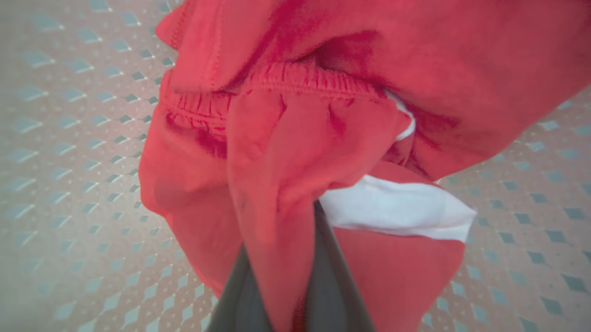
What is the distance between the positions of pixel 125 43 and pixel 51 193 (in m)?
0.083

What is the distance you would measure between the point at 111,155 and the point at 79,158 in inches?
0.78

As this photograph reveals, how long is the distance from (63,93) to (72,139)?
24 mm

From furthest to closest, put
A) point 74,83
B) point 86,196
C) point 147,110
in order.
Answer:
1. point 147,110
2. point 86,196
3. point 74,83

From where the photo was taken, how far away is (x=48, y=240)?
10.3cm

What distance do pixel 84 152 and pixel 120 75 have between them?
1.79 inches

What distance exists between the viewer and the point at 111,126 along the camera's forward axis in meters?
0.126

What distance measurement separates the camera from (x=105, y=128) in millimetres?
123

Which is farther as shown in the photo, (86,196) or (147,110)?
(147,110)

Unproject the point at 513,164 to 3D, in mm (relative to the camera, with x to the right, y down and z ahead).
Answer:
(112, 4, 112)

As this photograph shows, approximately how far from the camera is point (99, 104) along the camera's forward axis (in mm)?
114

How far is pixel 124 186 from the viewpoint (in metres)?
0.147

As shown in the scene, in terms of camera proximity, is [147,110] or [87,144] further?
[147,110]

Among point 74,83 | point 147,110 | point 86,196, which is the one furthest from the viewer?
point 147,110

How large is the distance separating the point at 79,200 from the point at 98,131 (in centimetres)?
4.0

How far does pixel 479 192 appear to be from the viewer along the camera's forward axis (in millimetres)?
122

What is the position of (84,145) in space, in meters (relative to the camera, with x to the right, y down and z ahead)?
(-0.111, -0.006, 0.114)

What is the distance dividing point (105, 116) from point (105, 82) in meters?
0.019

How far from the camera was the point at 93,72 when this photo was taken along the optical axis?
10.3 centimetres

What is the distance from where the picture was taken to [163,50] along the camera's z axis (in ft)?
0.435

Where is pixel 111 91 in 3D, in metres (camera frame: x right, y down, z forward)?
(-0.098, -0.035, 0.117)

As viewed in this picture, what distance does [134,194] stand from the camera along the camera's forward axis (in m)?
0.152
